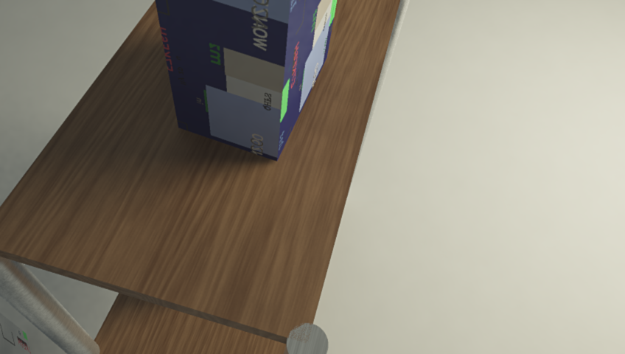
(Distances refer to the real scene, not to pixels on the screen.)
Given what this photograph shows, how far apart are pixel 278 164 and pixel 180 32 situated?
90 millimetres

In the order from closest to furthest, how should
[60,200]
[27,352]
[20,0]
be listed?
[60,200]
[27,352]
[20,0]

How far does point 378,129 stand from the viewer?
85.0 centimetres

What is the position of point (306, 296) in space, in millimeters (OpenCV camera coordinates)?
(-3, 57, 239)

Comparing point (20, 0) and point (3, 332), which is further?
point (20, 0)

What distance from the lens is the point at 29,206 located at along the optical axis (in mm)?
249

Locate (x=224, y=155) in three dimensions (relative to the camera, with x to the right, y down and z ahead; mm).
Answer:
(-50, -12, 280)

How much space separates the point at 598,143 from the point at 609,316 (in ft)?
1.085

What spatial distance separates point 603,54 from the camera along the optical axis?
103.0 centimetres

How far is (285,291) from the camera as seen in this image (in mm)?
239

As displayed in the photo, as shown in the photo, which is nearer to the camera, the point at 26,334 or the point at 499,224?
the point at 26,334

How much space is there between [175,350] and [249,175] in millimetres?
214

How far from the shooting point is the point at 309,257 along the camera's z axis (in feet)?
0.821

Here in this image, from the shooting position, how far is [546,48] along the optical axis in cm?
102.2

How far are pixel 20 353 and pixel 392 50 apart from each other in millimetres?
527

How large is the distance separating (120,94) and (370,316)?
478 mm

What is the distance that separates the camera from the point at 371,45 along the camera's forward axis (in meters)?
0.345

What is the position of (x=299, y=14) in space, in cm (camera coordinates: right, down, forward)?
(-0.6, -7.1, 21.4)

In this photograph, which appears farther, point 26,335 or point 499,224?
point 499,224

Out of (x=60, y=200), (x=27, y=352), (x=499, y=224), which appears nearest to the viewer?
(x=60, y=200)

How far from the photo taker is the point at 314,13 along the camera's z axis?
0.801 feet

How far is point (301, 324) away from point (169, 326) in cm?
23.1

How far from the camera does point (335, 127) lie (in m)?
0.300
